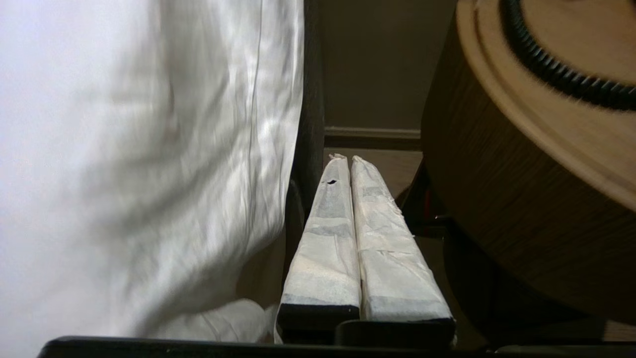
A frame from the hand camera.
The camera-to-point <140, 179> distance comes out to 0.16 metres.
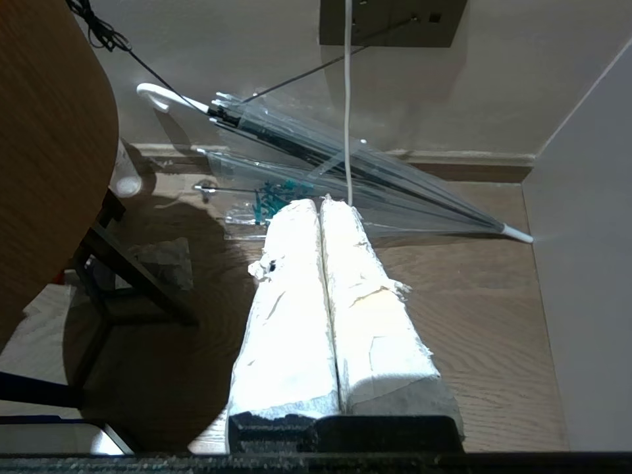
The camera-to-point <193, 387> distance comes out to 0.70 metres.
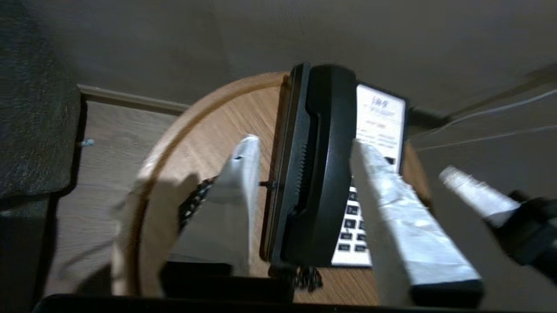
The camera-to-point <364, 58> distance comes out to 0.47 metres.
